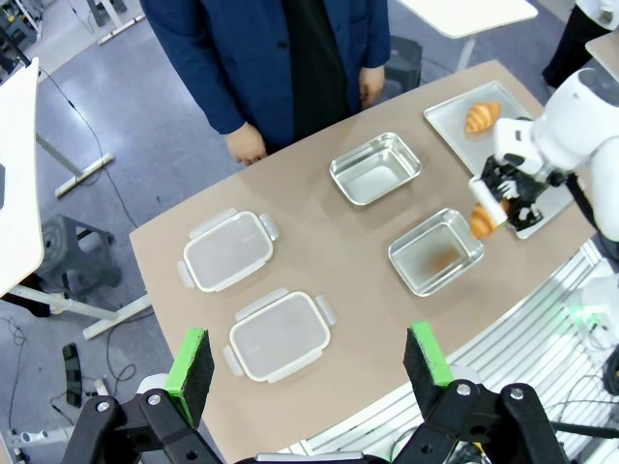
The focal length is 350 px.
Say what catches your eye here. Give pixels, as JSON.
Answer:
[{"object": "croissant", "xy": [480, 219]}]

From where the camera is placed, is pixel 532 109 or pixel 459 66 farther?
pixel 459 66

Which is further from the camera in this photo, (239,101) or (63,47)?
(63,47)

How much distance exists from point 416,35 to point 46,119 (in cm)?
295.2

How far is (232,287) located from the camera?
0.731 meters

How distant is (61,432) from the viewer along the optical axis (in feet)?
3.252

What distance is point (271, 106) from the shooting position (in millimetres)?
764

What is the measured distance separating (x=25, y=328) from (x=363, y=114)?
89.66 inches

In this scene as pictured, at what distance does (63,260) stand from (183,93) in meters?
1.334

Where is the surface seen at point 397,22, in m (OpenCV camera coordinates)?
(0.653, -1.580, 2.192)

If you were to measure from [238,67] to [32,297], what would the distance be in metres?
1.115

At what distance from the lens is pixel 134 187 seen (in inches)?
74.14

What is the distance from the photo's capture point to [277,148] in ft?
3.080

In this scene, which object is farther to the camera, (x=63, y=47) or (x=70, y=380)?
(x=63, y=47)

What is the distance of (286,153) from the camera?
0.832m

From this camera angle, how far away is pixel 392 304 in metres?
0.697

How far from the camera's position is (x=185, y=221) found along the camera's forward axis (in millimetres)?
791

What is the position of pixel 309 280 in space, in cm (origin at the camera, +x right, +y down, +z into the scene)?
(0.2, 9.0, 72.5)
